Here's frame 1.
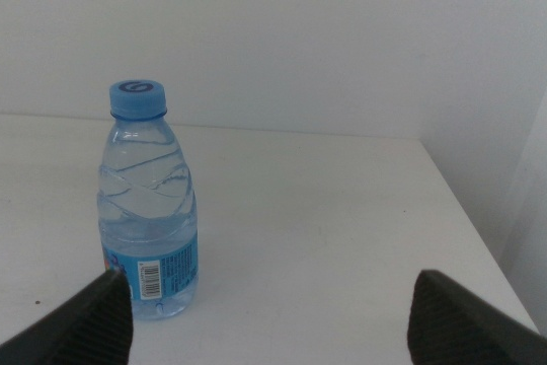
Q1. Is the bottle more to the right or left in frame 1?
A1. left

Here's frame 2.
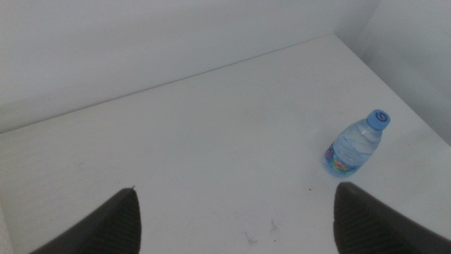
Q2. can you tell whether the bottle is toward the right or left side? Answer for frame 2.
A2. right

